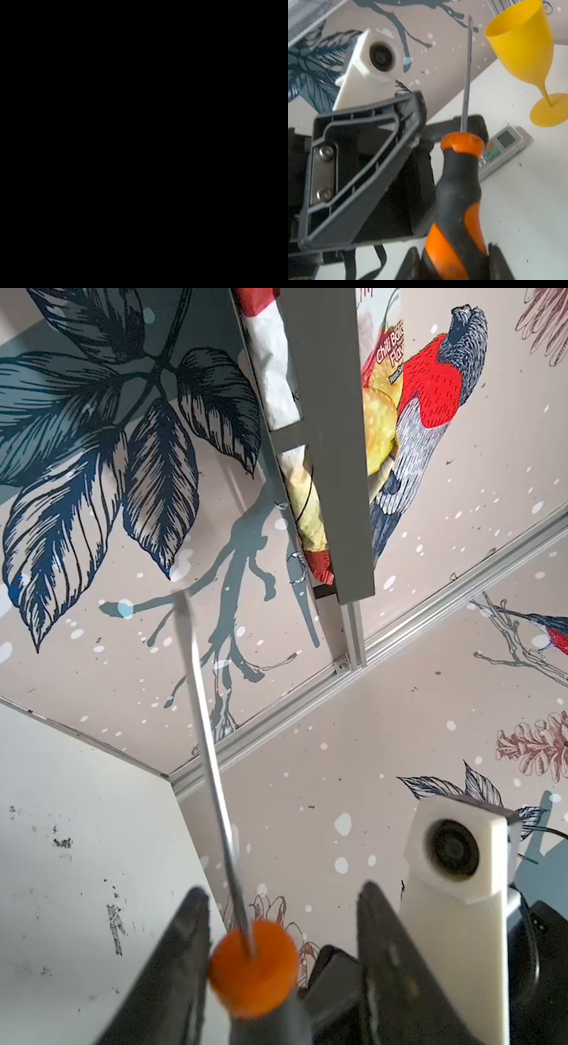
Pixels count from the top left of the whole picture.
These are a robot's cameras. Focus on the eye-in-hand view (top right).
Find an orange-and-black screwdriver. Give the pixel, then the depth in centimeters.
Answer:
(459,192), 9.0 centimeters

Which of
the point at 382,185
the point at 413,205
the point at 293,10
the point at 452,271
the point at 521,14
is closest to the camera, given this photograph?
the point at 452,271

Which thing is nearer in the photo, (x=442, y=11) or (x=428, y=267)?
(x=428, y=267)

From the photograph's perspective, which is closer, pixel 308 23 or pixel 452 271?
pixel 452 271

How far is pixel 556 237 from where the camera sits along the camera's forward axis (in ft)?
0.861

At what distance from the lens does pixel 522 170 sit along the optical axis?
1.140 ft

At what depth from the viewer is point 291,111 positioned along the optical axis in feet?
2.014

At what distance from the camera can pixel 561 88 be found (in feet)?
1.311

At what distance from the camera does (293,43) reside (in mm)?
523

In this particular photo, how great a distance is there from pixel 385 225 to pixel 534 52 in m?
0.268

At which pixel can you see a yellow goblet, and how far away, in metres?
(522, 40), 0.283 metres

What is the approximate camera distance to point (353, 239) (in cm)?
12.4

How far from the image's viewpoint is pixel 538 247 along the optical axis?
10.57 inches

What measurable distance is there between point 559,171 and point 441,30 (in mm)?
470

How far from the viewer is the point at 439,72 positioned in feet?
2.197

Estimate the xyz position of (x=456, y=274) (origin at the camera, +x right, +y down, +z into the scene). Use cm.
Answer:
(0.9, 3.8, 7.5)

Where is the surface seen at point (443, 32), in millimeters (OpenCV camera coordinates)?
(45, -273, 630)

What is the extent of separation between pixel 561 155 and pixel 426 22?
464 millimetres

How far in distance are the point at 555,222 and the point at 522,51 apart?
0.657ft
